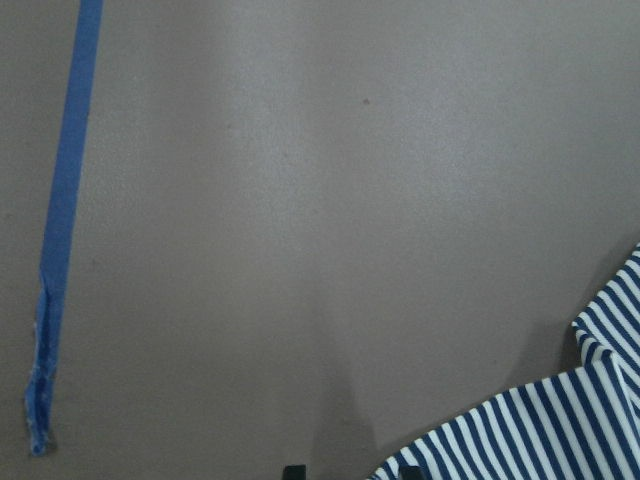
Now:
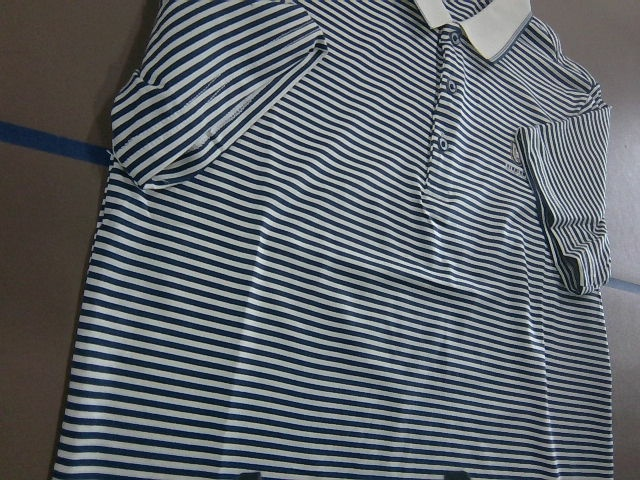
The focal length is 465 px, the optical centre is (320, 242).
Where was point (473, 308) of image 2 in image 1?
out of view
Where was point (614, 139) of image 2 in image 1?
out of view
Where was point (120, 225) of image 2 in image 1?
out of view
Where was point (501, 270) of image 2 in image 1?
out of view
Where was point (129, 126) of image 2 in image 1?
out of view
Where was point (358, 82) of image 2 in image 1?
out of view
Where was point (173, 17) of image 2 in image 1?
out of view
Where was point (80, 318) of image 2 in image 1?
out of view
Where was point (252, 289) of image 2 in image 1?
out of view
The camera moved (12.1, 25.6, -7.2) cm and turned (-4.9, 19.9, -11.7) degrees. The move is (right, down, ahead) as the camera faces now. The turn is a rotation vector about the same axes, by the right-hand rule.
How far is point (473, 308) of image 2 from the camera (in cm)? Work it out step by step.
In image 1: out of view, so can't triangulate
Depth ≈ 36.6 cm
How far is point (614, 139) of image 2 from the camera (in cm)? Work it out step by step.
In image 1: out of view, so can't triangulate
Depth ≈ 51.8 cm
